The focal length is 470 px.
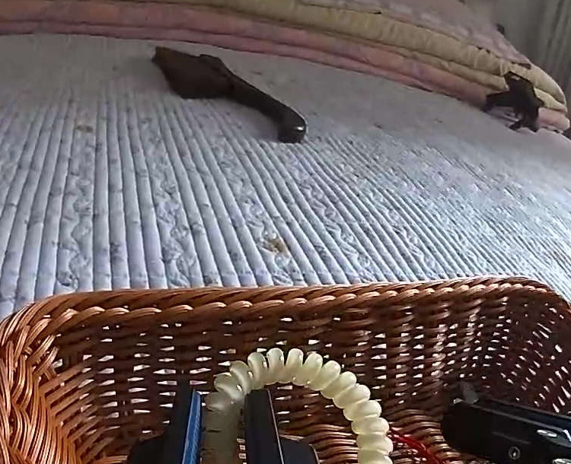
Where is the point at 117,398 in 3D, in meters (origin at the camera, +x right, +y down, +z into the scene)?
(-0.063, 0.063, 0.162)

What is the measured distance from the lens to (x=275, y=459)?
0.089m

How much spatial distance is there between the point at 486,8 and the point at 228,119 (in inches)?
66.33

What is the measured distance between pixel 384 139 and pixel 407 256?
28.9 centimetres

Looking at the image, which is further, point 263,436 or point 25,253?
point 25,253

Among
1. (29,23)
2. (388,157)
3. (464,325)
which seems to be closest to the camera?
(464,325)

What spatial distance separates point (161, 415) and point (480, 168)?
60.7 centimetres

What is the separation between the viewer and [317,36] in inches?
38.36

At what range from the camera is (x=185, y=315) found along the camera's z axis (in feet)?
0.533

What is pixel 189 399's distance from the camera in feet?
0.354

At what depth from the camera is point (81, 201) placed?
311 millimetres

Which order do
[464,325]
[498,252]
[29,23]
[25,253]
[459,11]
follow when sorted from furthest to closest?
[459,11] → [29,23] → [498,252] → [25,253] → [464,325]

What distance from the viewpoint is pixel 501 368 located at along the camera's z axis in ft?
0.802

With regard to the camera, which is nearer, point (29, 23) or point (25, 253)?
point (25, 253)

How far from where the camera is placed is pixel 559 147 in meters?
1.135

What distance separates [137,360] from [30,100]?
16.64 inches

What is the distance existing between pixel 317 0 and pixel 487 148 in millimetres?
487

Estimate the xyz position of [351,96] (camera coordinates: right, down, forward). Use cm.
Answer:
(11.7, -23.3, 78.5)

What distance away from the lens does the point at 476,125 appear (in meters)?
0.927

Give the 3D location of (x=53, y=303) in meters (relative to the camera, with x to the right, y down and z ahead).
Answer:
(-0.078, 0.024, 0.144)

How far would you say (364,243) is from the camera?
365 millimetres

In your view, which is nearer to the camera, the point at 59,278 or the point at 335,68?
the point at 59,278

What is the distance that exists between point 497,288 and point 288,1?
88.0 centimetres
